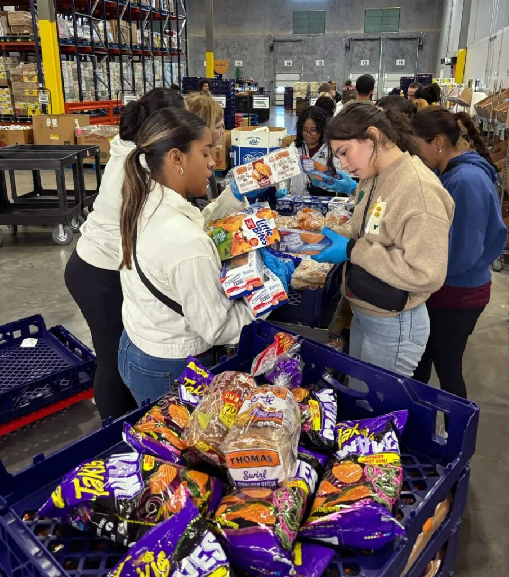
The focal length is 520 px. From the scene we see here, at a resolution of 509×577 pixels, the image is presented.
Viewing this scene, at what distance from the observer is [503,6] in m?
10.8

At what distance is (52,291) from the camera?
4.66 m

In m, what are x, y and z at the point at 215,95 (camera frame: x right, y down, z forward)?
(-0.68, -3.41, 9.12)

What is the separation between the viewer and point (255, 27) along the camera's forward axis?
2361 centimetres

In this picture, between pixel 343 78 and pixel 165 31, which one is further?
pixel 343 78

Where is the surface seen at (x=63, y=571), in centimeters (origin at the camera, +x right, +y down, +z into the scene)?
(-29, 43, 78)

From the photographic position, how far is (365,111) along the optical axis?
1.56 m

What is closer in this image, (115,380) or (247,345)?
(247,345)

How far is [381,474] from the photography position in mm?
932

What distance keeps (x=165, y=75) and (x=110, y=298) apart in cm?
1409

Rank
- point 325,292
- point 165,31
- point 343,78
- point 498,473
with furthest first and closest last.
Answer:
1. point 343,78
2. point 165,31
3. point 498,473
4. point 325,292

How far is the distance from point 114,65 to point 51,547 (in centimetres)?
1241

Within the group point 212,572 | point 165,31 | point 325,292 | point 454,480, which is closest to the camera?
point 212,572

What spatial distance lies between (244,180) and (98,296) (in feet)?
2.57

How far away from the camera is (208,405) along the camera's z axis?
3.54 ft

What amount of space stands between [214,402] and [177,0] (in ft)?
49.4

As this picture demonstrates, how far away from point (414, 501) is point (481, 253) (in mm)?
1266

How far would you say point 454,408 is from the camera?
1.06m

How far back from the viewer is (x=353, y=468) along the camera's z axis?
96 centimetres

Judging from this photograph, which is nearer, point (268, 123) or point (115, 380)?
point (115, 380)

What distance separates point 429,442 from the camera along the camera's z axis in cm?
109

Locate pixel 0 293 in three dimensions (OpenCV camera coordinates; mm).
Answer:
(-2265, 48, 4609)

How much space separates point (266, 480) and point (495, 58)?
11.8 metres
